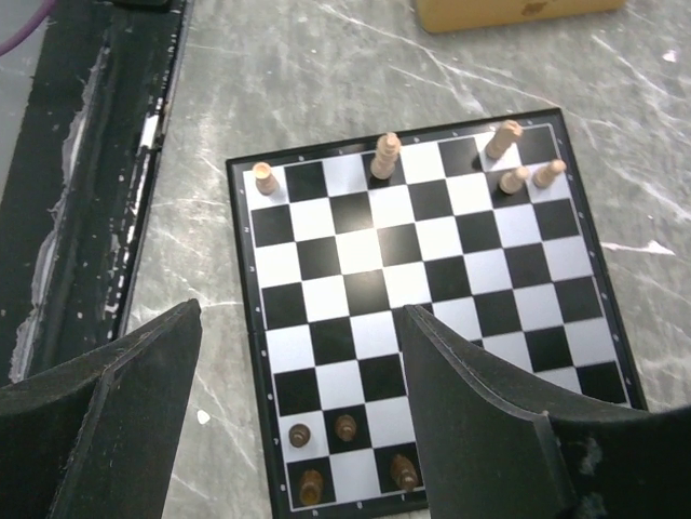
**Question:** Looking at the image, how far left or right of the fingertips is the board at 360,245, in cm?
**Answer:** Right 3.9 cm

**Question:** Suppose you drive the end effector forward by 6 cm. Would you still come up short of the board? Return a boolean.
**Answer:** True

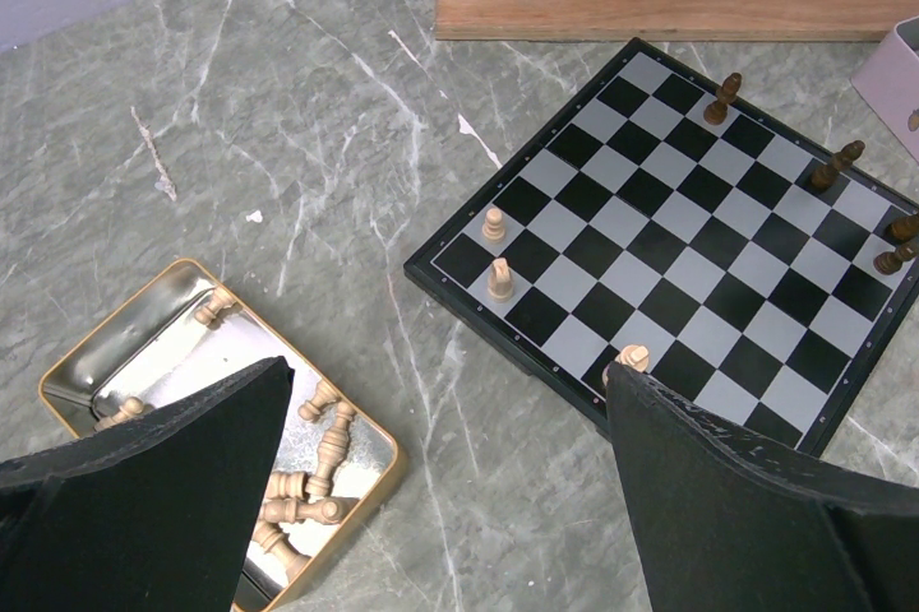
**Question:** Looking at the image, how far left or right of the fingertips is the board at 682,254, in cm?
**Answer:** Right 15.3 cm

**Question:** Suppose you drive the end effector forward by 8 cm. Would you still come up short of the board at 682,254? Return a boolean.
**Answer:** True

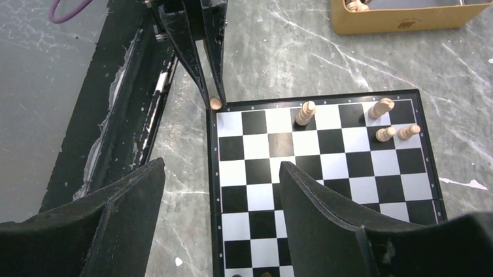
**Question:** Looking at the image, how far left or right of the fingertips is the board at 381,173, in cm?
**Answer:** Right 19.0 cm

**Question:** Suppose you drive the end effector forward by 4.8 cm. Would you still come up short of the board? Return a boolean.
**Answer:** True

